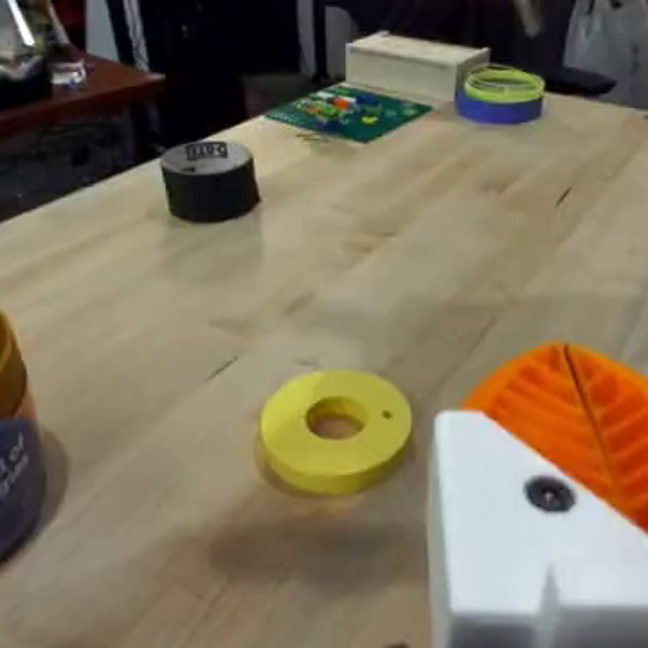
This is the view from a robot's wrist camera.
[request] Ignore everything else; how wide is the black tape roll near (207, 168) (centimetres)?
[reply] Approximately 8.0 centimetres
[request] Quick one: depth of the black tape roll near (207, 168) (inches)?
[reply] Approximately 24.1 inches
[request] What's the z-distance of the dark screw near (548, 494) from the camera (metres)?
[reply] Approximately 0.118 metres
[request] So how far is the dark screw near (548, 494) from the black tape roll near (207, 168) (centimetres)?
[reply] Approximately 56.6 centimetres
